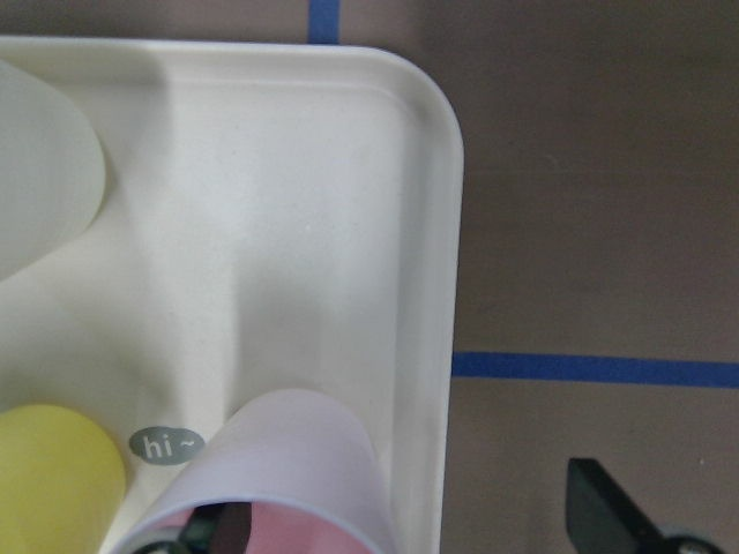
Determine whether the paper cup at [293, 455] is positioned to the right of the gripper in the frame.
nope
